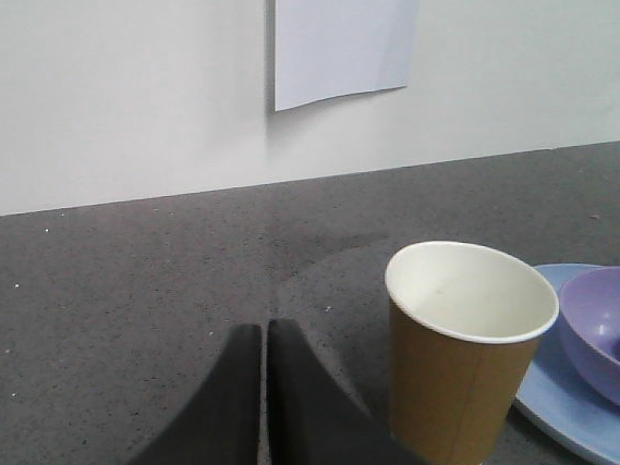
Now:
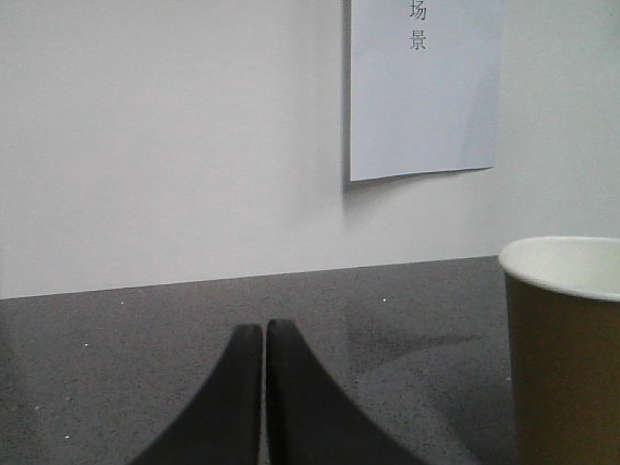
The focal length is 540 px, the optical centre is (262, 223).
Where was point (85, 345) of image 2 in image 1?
[16, 286]
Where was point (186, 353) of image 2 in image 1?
[116, 294]
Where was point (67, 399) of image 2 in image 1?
[7, 351]
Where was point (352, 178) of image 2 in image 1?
[276, 108]
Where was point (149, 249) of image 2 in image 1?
[69, 172]
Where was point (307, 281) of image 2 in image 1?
[229, 202]
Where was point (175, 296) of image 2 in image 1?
[101, 222]
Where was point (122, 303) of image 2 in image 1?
[47, 231]
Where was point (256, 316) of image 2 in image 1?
[181, 248]
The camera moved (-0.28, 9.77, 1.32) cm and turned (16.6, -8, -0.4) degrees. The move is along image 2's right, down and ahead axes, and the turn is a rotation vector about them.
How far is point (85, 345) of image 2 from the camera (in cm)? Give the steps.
Same point in image 1: (16, 286)
Lens distortion: small
Corrected for the turn = (16, 286) rotated by (-16.6, 8, 0.4) degrees = (86, 445)
Shift in y = 445 - 345 = 100 px
Pixels from centre = 445 - 223 = 222 px
Depth = (focal length · move down - pixels from centre · move ahead) / shift = (540 · 9.77 - 222 · 1.32) / 100 = (5275.8 - 293.04) / 100 = 4982.76 / 100 = 49.8 cm
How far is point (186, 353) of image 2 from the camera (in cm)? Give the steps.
Same point in image 1: (116, 294)
Lens distortion: small
Corrected for the turn = (116, 294) rotated by (-16.6, 8, 0.4) degrees = (185, 459)
Shift in y = 459 - 353 = 106 px
Pixels from centre = 459 - 223 = 236 px
Depth = (focal length · move down - pixels from centre · move ahead) / shift = (540 · 9.77 - 236 · 1.32) / 106 = (5275.8 - 311.52) / 106 = 4964.28 / 106 = 46.8 cm
